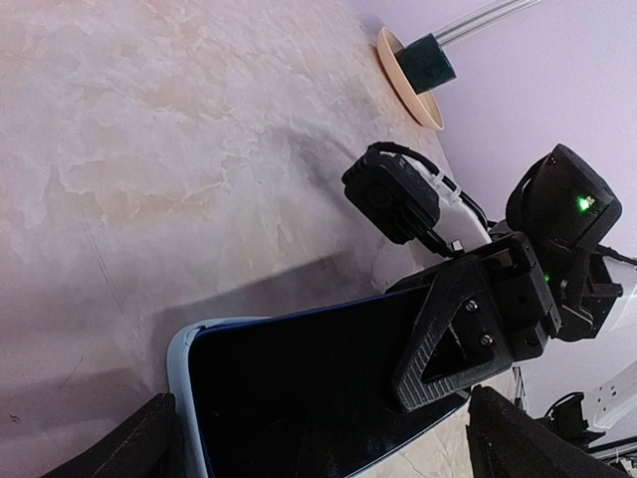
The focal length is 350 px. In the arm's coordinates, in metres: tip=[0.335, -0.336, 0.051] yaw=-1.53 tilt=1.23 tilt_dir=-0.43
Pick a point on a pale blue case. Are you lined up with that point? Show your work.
Pale blue case: at (179, 349)
Spot straight below the gripper: (274, 415)
Offset right in the picture ≈ -0.028 m
Offset up in the picture ≈ 0.018 m
Picture right, in the arm's axes = (cos(yaw), sin(yaw)) = (cos(-1.53), sin(-1.53)) = (0.041, -0.999)
Picture up, in the arm's axes = (-sin(yaw), cos(yaw)) = (0.999, 0.041)
Move = offset right × picture right + offset up × picture up = -0.028 × (0.041, -0.999) + 0.018 × (0.999, 0.041) = (0.017, 0.029) m
New position = tip + move = (0.335, -0.336) + (0.017, 0.029) = (0.352, -0.307) m
Distance to move = √(0.017² + 0.029²) = 0.034 m
Lined up (within 0.02 m)? 0.034 ≥ 0.02, so no
